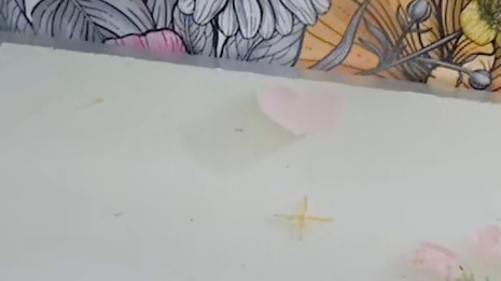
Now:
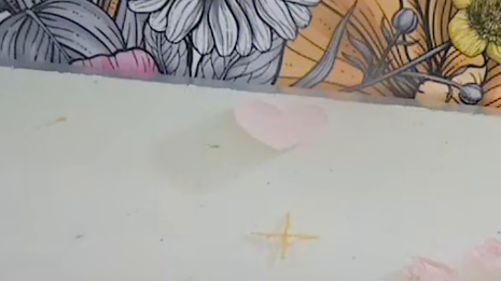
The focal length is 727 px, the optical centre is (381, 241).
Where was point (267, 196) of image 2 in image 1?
[287, 179]
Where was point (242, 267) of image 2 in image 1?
[264, 246]
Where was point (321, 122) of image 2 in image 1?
[338, 107]
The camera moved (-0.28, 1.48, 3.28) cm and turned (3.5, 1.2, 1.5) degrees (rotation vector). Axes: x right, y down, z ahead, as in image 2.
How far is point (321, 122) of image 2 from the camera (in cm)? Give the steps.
Same point in image 1: (338, 107)
Lens distortion: small, but non-square pixels can throw off triangulation
Depth by eye: about 40.1 cm
